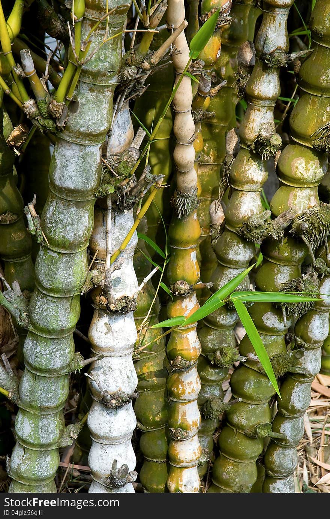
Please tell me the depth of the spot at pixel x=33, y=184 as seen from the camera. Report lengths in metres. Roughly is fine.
1.36 m
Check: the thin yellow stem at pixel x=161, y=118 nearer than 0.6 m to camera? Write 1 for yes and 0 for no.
0
